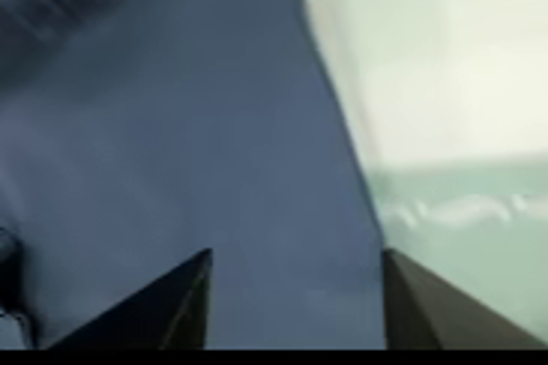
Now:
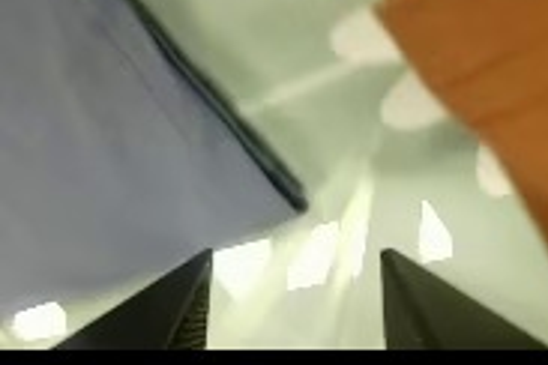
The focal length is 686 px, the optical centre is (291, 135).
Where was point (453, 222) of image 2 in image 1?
out of view
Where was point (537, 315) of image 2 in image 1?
out of view
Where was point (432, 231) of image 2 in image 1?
out of view
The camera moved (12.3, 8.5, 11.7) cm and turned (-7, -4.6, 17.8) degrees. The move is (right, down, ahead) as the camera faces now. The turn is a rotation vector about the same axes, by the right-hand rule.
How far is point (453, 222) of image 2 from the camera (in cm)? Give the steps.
Same point in image 1: out of view, so can't triangulate
Depth ≈ 19.3 cm
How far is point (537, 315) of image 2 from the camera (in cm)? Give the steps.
Same point in image 1: out of view, so can't triangulate
Depth ≈ 20.1 cm
